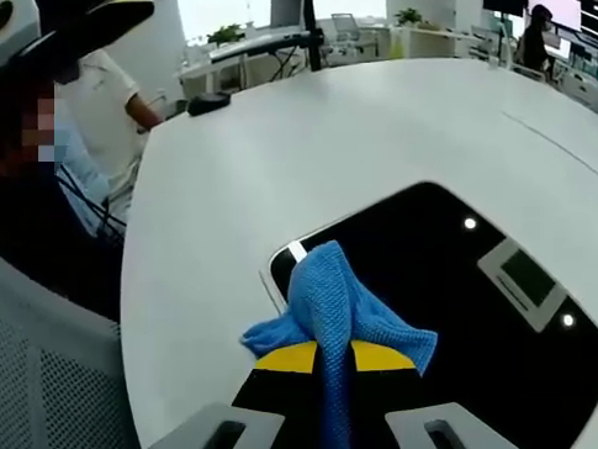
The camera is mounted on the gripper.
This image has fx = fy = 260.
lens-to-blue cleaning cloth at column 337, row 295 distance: 0.12 meters
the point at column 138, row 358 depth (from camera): 0.14 meters
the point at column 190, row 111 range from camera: 0.49 meters
